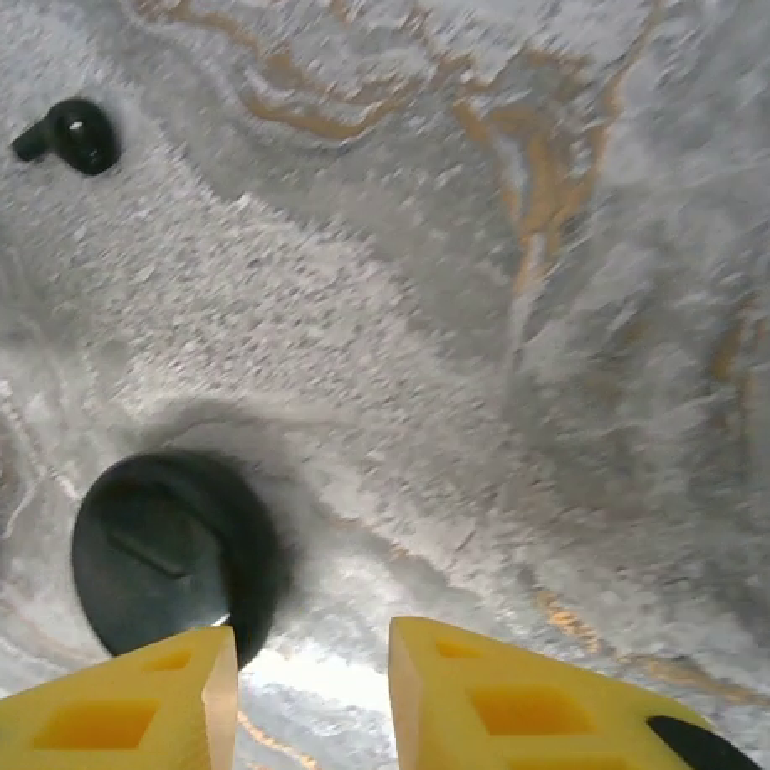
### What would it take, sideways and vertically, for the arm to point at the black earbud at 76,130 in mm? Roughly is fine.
Left by 50 millimeters, then up by 65 millimeters.

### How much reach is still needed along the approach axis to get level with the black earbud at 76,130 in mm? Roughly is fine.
84 millimeters.

